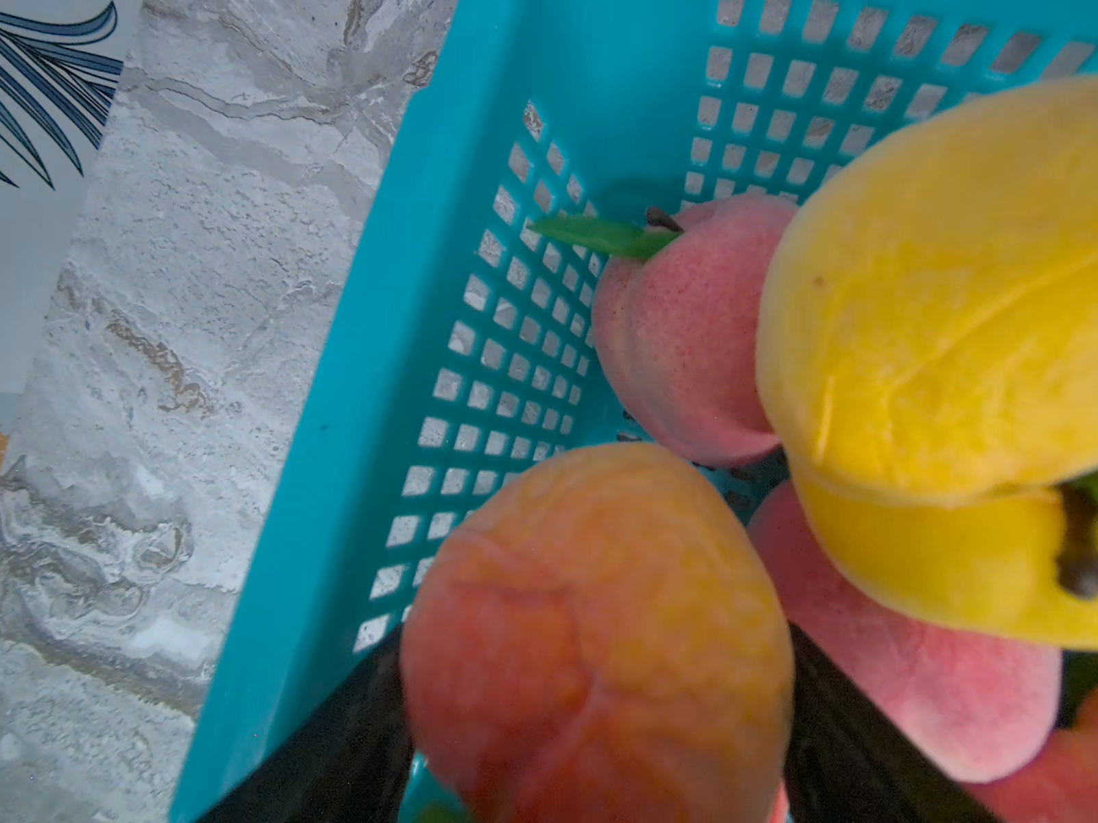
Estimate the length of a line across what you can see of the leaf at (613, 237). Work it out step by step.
Actual size ~ 3.6 cm
Edges: (532, 223), (663, 247)
Size in the image = sqrt((663 - 532)**2 + (247 - 223)**2) = 133 px
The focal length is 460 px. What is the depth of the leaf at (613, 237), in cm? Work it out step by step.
Depth = focal length * actual size / size in the image = 460 * 3.6 / 133 = 12.5 cm
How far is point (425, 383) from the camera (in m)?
0.098
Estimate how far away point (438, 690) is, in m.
0.070
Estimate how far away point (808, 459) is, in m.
0.069
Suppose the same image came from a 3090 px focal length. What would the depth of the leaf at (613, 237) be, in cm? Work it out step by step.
Depth = focal length * actual size / size in the image = 3090 * 3.6 / 133 = 83.6 cm
